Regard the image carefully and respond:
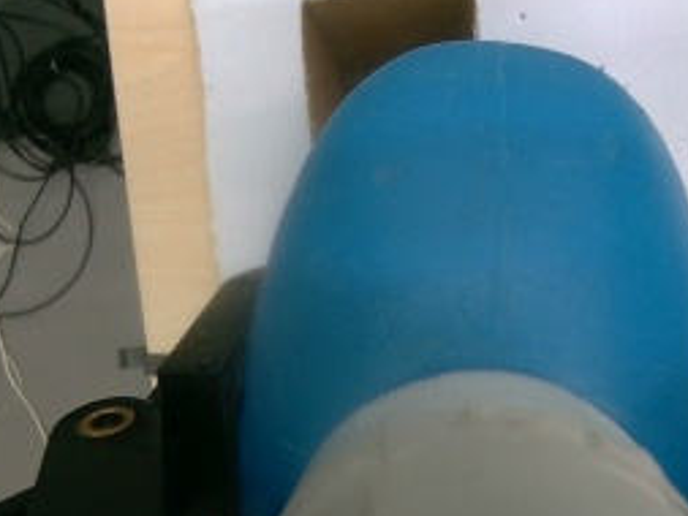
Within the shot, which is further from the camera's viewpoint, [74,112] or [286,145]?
[74,112]

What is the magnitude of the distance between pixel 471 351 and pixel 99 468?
42 mm

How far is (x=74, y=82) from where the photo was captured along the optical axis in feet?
4.31

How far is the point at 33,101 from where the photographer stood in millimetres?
1330

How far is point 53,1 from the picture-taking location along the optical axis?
1.32 meters

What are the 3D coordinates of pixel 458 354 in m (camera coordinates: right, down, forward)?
(0.013, 0.011, 0.066)

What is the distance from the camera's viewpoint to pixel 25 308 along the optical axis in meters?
1.36

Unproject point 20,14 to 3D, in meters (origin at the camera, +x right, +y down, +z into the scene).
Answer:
(-0.700, -0.529, 1.340)

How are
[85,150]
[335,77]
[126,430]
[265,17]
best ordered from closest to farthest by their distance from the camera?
[126,430] → [335,77] → [265,17] → [85,150]

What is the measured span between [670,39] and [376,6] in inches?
10.57

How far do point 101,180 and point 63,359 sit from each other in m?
0.41

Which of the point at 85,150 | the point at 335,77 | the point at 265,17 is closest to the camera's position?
the point at 335,77

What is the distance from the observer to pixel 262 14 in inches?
20.52

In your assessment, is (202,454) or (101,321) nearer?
(202,454)

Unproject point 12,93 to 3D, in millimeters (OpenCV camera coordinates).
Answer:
(-722, -359, 1346)

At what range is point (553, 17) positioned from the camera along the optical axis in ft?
1.56

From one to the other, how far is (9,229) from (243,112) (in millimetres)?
1049

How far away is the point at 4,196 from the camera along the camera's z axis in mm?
1349

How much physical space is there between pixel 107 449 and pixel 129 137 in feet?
1.75

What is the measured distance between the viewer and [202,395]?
0.07 metres

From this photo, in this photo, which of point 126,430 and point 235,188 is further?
point 235,188

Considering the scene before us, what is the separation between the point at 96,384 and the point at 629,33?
1.27 m

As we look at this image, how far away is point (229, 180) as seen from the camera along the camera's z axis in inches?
21.13
